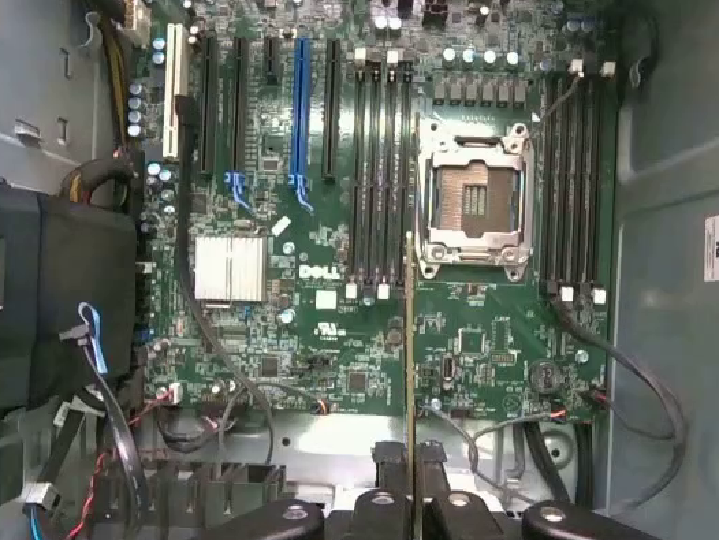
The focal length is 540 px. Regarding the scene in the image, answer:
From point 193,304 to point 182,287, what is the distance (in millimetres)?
13

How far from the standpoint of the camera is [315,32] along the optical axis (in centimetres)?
36.2

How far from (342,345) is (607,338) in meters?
0.176

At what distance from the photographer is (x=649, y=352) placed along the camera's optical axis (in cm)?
29.7

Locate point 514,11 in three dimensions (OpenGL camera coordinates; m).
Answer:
(0.103, 0.171, -0.356)

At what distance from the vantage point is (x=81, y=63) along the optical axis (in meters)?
0.323

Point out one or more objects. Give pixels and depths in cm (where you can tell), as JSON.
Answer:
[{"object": "ram", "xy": [412, 334]}, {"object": "motherboard", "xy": [336, 294], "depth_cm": 35.8}]

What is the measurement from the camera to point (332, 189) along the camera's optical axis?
0.359 m

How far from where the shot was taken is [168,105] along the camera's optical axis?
1.148ft

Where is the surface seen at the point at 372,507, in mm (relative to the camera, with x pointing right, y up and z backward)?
(3, -47, -105)

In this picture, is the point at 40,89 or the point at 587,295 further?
the point at 587,295

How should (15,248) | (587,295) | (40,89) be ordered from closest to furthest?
1. (15,248)
2. (40,89)
3. (587,295)

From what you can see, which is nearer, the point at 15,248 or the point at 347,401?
the point at 15,248

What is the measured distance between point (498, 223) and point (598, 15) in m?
0.153

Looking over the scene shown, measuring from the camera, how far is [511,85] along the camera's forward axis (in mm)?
354

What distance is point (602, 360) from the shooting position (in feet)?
1.146

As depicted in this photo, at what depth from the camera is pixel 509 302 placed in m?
0.353

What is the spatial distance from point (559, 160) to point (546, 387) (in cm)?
14.9
